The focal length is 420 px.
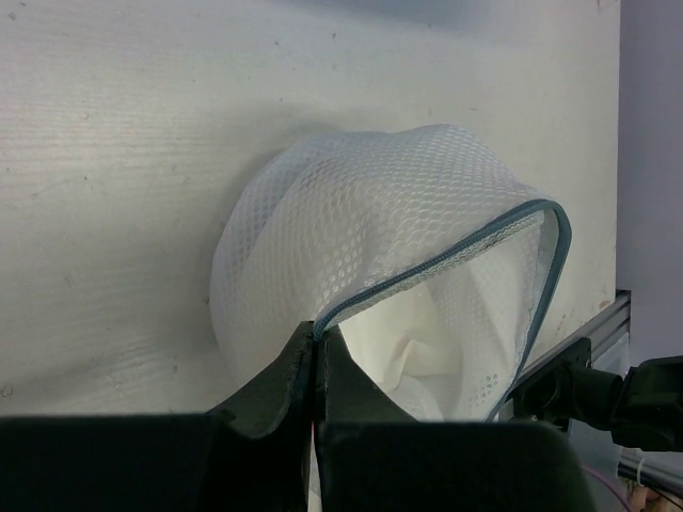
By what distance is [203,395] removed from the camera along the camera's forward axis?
215 millimetres

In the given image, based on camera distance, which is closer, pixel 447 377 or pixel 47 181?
pixel 47 181

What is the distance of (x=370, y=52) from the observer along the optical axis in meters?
0.277

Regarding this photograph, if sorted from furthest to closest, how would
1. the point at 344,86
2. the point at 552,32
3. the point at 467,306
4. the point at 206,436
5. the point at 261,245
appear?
the point at 552,32
the point at 344,86
the point at 467,306
the point at 261,245
the point at 206,436

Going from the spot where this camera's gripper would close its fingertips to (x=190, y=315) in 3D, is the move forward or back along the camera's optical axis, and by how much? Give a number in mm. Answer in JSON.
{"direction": "forward", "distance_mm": 60}

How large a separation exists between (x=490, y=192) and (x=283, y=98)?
13.9 centimetres

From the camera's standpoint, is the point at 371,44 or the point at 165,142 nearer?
the point at 165,142

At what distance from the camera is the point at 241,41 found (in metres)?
0.216

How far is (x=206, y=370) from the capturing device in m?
0.215

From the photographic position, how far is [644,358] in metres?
0.701

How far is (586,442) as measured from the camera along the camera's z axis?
613 millimetres

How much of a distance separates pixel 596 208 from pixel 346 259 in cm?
56.1

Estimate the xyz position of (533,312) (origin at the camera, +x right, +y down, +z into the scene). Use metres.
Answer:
(0.092, 0.026, 0.207)

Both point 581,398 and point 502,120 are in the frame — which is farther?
point 581,398

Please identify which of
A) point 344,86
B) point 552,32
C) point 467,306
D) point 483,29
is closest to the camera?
point 467,306

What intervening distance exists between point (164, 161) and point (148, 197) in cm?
1.9

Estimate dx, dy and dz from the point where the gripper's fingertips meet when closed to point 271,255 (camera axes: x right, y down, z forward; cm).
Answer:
(-2.2, -2.6, 1.3)

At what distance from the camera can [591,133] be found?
54.9 cm

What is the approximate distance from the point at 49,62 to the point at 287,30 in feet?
0.398

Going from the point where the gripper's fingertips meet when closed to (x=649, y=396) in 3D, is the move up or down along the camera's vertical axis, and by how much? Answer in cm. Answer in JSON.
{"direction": "down", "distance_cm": 11.1}

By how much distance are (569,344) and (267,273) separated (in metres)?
0.505

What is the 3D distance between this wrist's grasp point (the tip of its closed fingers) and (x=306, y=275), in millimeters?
20

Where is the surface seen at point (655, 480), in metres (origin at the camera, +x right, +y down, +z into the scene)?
(0.525, 0.378, 0.703)

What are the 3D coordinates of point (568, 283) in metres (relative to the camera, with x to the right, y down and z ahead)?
(0.280, 0.030, 0.527)

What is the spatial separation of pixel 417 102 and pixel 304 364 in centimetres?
26.2

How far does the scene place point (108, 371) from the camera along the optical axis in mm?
185

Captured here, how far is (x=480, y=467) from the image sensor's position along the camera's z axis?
0.104 ft
